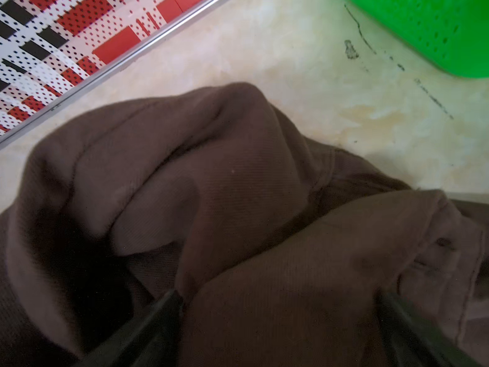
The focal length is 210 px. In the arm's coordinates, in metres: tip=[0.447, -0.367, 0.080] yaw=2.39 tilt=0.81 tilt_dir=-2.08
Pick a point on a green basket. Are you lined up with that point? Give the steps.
Green basket: at (478, 37)
Spot straight below the gripper: (298, 283)
Error right in the picture: about 0.124 m
Error up in the picture: about 0.139 m
Picture right, in the arm's axes = (cos(yaw), sin(yaw)) = (cos(2.39), sin(2.39)) = (-0.731, 0.683)
Picture up, in the arm's axes = (-sin(yaw), cos(yaw)) = (-0.683, -0.731)
Move = error right * picture right + error up * picture up = 0.124 * (-0.731, 0.683) + 0.139 * (-0.683, -0.731) = (-0.186, -0.017) m
Target = tip + move = (0.447, -0.367) + (-0.186, -0.017) = (0.261, -0.384) m
Length of the move = sqrt((-0.186)^2 + (-0.017)^2) = 0.187 m
Lined up (within 0.02 m)? 0.187 >= 0.02, so no
